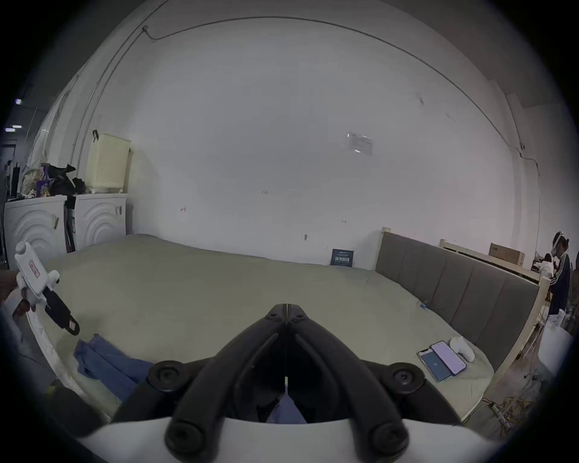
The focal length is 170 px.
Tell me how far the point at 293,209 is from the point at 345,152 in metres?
0.60

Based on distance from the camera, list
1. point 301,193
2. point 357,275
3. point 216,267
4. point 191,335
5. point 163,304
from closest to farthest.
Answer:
point 191,335 < point 163,304 < point 216,267 < point 357,275 < point 301,193

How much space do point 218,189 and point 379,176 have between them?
1252 millimetres

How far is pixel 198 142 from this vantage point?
1.11m

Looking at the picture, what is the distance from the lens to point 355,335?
474 millimetres

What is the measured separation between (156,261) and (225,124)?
42.82 inches

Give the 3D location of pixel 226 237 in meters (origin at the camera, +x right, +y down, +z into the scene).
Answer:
(-0.470, 0.041, 1.218)

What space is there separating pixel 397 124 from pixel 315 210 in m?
1.11

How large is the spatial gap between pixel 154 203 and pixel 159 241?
1.130 ft

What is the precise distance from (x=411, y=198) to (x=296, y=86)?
1351 millimetres

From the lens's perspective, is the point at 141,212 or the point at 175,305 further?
the point at 141,212

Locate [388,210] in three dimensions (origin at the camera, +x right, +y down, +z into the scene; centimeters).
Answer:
(80.6, -17.0, 123.6)

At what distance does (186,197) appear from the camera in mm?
1170

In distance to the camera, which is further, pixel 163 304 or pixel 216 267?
pixel 216 267

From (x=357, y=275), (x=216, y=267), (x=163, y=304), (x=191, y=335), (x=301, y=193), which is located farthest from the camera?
(x=301, y=193)

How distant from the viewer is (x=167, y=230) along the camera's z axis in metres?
1.19

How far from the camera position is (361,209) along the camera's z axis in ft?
4.05

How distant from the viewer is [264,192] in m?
1.19

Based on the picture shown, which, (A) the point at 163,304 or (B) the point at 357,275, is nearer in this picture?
(A) the point at 163,304

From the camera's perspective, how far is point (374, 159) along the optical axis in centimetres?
117.9

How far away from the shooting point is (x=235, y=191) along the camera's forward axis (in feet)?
3.88

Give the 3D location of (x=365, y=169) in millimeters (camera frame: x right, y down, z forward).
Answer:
(588, -481, 1192)

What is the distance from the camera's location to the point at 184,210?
3.875ft
